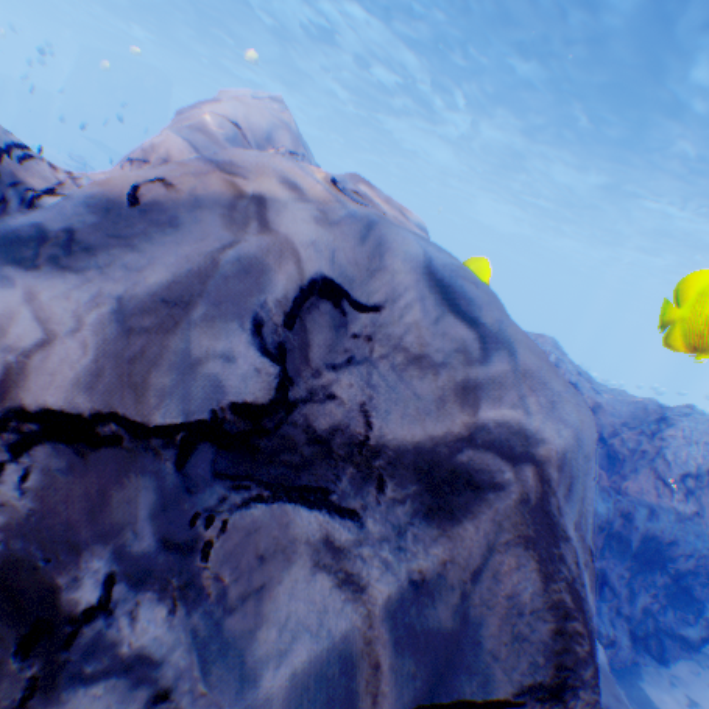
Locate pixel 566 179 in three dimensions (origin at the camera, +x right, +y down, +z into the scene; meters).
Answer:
(13.29, -10.89, 33.07)

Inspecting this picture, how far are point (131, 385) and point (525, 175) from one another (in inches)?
1509

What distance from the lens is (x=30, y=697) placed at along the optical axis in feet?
3.91

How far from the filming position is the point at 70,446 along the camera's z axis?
59.1 inches

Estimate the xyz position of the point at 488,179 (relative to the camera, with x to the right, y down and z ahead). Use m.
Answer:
(10.57, -13.77, 41.45)

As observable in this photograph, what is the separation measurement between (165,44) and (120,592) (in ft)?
161

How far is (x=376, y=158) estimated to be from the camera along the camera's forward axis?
5169 cm

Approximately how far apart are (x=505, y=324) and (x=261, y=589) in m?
1.43

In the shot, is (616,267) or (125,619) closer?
(125,619)

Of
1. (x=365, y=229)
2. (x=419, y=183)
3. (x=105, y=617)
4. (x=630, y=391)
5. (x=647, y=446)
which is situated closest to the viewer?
(x=105, y=617)

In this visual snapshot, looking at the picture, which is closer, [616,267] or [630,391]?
[616,267]

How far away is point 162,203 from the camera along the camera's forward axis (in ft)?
6.86

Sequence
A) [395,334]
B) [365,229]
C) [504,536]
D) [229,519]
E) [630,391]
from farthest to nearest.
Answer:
[630,391] → [365,229] → [395,334] → [504,536] → [229,519]

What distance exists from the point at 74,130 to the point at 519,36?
123 feet

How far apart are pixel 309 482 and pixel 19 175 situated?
2.58 metres

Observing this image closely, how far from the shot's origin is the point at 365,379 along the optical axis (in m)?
1.95

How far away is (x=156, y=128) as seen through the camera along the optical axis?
43736 millimetres

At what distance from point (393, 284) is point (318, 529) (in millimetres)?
1048

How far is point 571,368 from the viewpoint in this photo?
29.3 ft

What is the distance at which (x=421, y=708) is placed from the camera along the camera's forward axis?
1599 mm

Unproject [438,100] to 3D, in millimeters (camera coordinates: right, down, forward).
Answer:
(4479, -13691, 28371)

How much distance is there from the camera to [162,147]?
17.2ft

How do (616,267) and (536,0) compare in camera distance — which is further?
(616,267)
